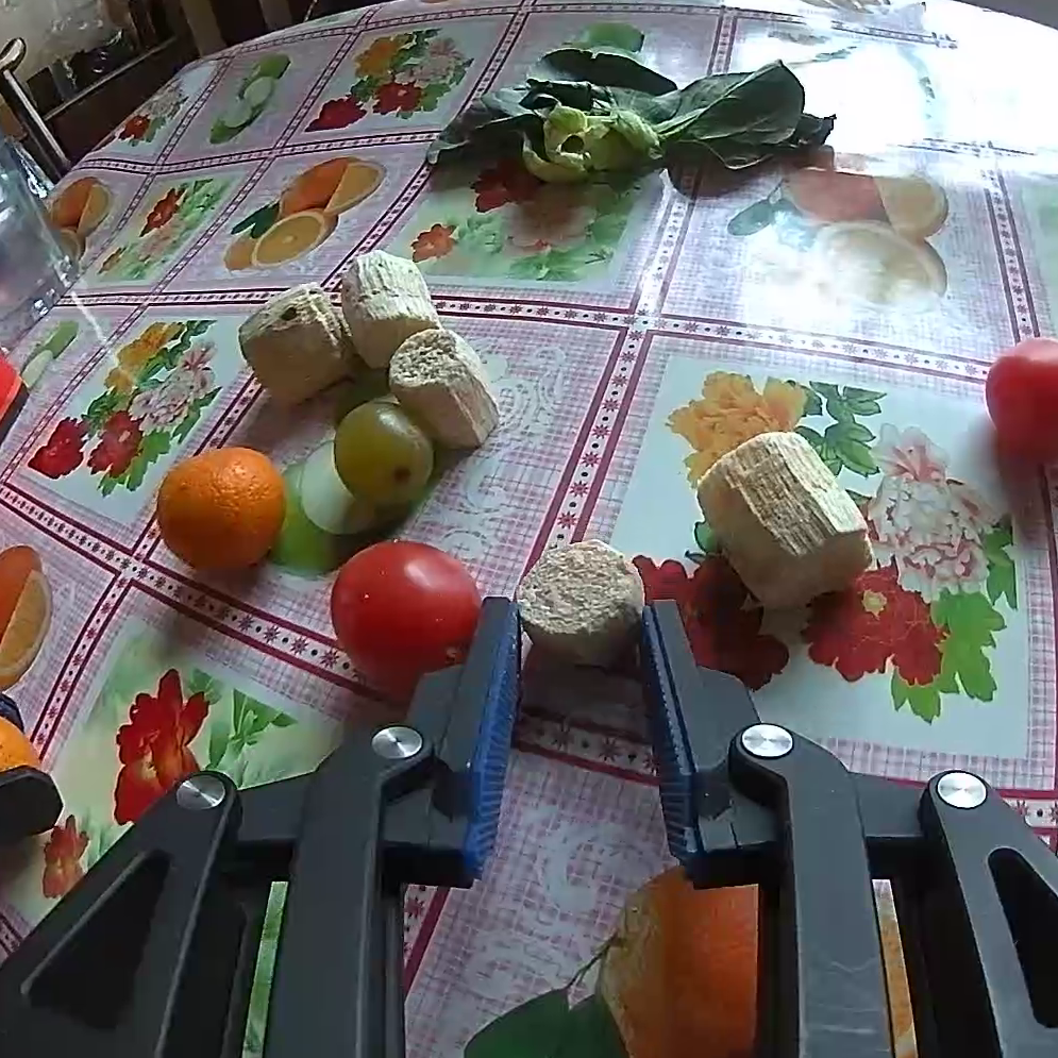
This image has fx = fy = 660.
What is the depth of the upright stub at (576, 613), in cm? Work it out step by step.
Actual size ≈ 2.4 cm
Endpoints: (554, 655), (613, 548)
Size in pixels = √((613 − 554)² + (655 − 548)²) = 122 px
Distance = focal length × actual size / size in pixels = 660 × 2.4 / 122 = 13.0 cm
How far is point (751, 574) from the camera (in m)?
0.126
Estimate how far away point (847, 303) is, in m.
0.188
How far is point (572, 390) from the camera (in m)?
0.183
